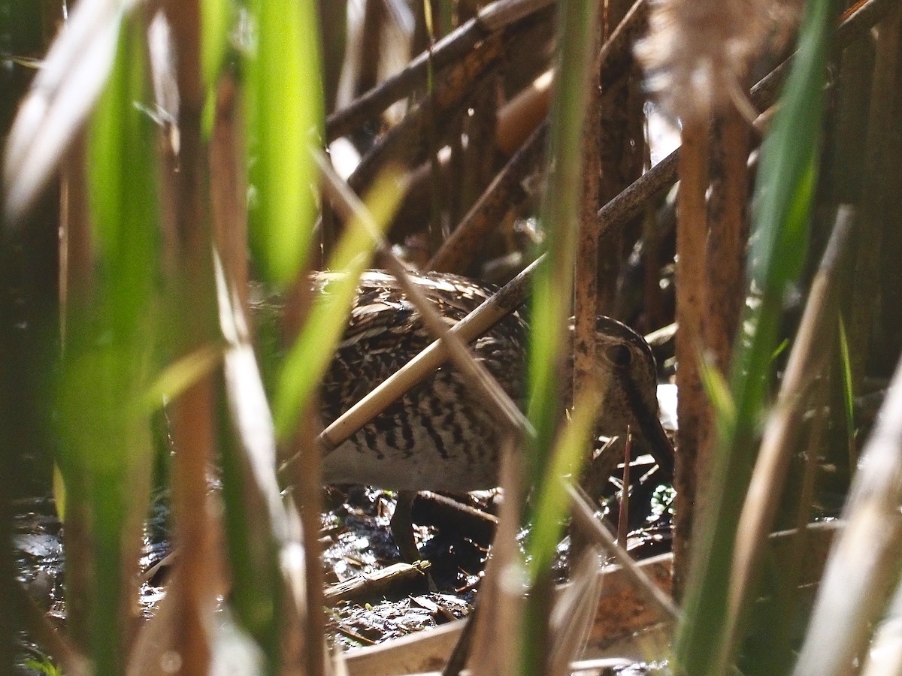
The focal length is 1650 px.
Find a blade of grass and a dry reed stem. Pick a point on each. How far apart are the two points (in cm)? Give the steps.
Blade of grass: at (331, 309), depth ≈ 60.9 cm
Dry reed stem: at (688, 337), depth ≈ 73.8 cm
Gap in the image plane ≈ 15.1 cm
Depth gap = 73.8 − 60.9 = 12.9 cm
Total distance = √(gap in the image plane² + depth gap²) = √(15.1² + 12.9²) = 19.9 cm
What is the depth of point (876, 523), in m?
0.599
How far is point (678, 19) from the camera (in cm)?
60.5
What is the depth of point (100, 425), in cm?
58.5
